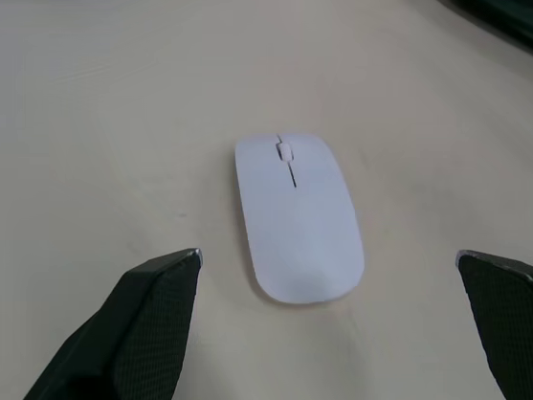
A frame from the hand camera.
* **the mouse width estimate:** 2.2 in
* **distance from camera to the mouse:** 7.5 in
